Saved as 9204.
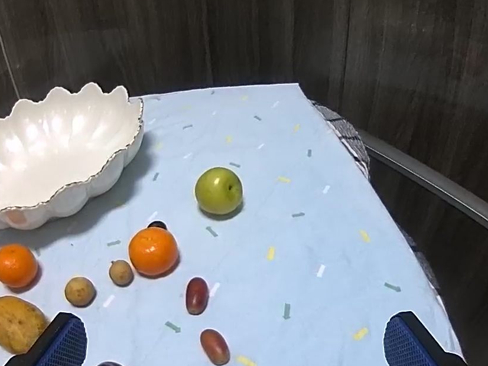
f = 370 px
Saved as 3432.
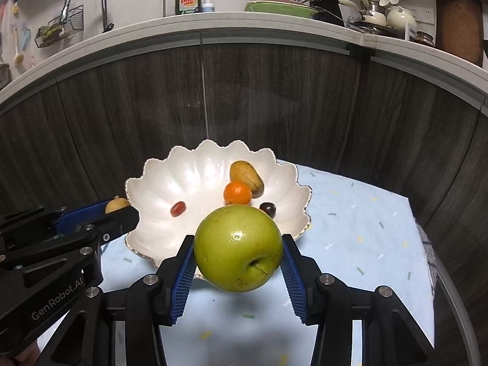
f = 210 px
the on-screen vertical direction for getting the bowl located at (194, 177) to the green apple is down
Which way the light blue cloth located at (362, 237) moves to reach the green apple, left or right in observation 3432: left.
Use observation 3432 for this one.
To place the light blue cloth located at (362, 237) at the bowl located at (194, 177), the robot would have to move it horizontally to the left in the image.
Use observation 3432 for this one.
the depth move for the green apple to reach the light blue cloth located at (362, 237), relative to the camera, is farther
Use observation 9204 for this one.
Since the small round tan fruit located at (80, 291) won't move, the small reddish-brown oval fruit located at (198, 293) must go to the left in the image to meet it.
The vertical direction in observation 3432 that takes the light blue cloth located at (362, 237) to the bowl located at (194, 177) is up.
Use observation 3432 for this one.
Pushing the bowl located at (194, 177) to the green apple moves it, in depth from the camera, closer
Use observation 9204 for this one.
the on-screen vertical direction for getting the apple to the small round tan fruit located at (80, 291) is down
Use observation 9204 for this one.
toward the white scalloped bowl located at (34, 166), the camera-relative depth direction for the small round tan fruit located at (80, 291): farther
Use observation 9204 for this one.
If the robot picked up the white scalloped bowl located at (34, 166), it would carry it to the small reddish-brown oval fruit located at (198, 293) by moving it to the right in the frame.
